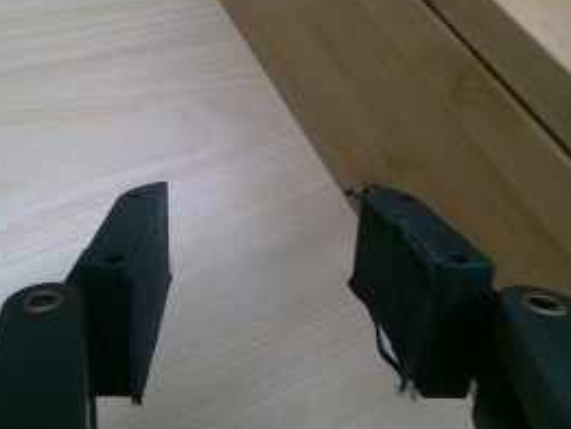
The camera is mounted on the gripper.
(1) Is it more than 50 millimetres from the camera to the spot at column 478, row 351? Reply YES or NO.
Solution: YES
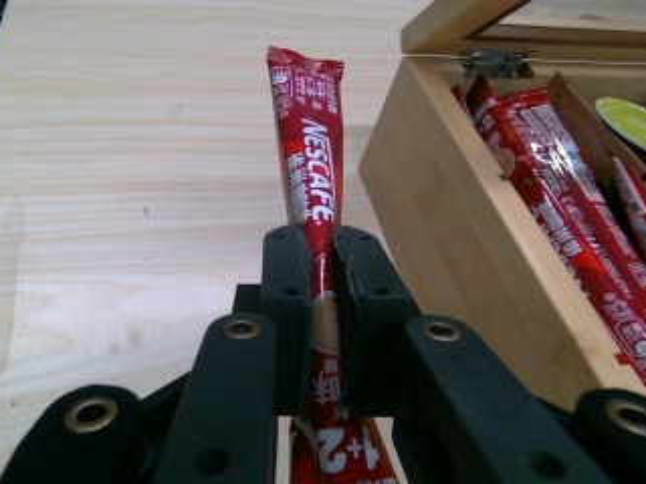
(2) Is it more than 90 millimetres from the camera to the spot at column 626, row 190? Reply YES or NO.
Solution: YES
